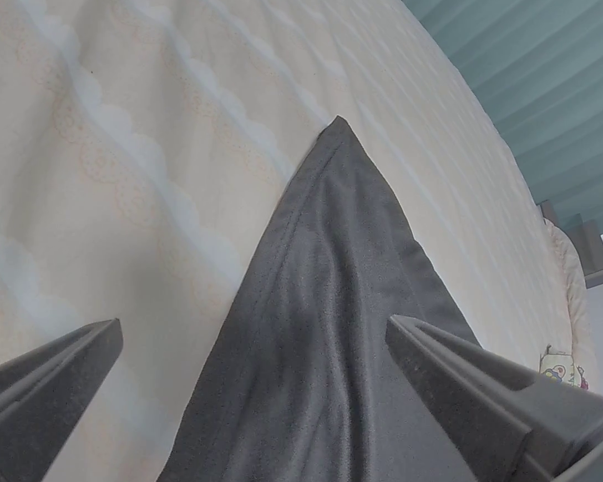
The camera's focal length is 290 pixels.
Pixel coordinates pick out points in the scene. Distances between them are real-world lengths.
I want to know how far the spot at (x=329, y=318) is from the spot at (x=381, y=382). No need to be exact. -> 6 centimetres
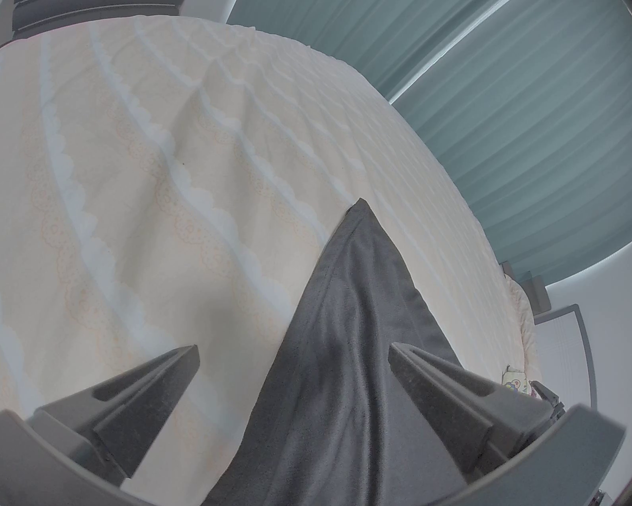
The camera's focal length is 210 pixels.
I want to know how far the spot at (x=173, y=255) is from the spot at (x=155, y=321). No need to be exact. -> 4 centimetres
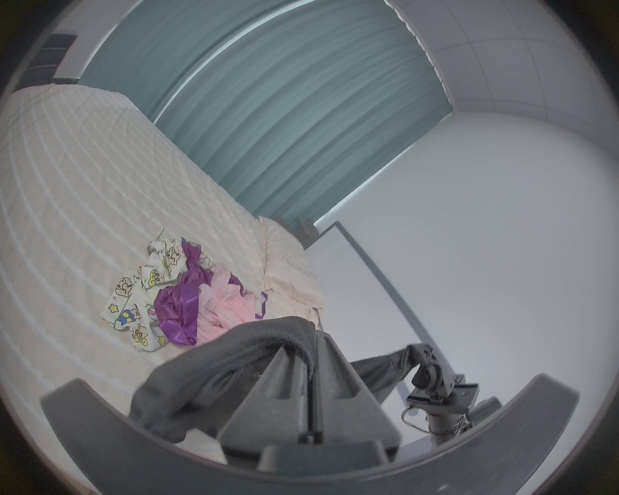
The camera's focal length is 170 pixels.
I want to know how far the spot at (x=210, y=336) is from the spot at (x=250, y=264). No need to be exact. -> 46 centimetres
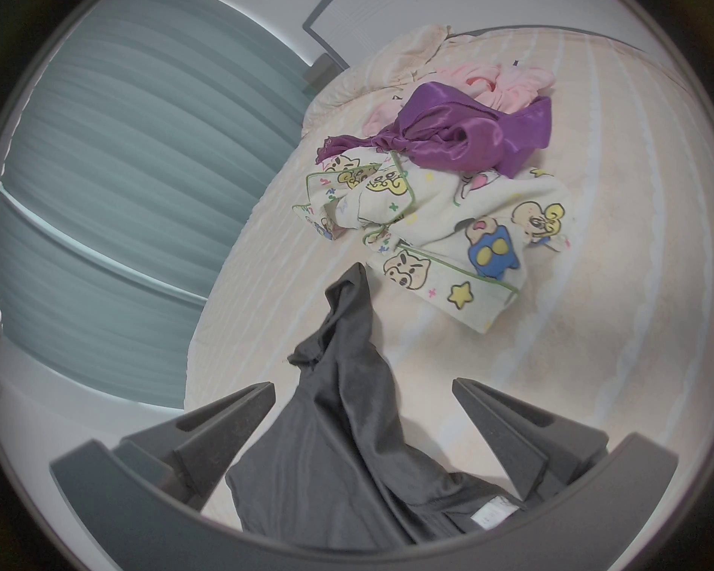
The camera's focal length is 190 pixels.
I want to know how far the spot at (x=298, y=231) is from the spot at (x=356, y=351). No need to be exact. -> 31 centimetres
